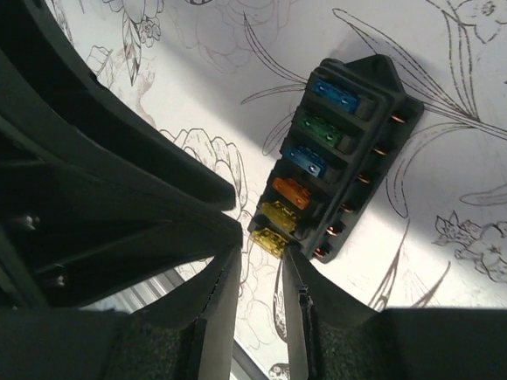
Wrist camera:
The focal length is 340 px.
[request] Are the gripper fingertips closer than 2 inches to the flower-printed table cover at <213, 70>?
[reply] No.
[request] How far do the arm's fingertips sit from the thin yellow fuse at <277, 213> (inches)?
[reply] 1.0 inches, roughly.
